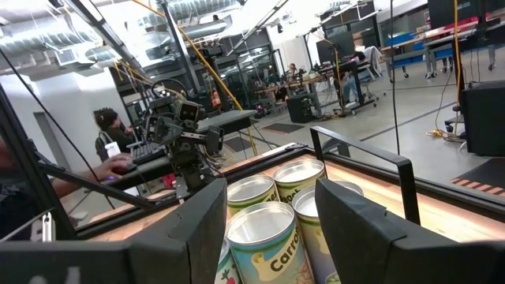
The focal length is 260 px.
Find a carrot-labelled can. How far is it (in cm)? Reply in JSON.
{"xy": [271, 236], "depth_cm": 21.1}
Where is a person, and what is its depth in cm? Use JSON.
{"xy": [106, 122], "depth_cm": 341.7}
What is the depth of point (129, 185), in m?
1.020
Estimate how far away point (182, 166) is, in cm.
73.7
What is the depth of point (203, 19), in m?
4.859
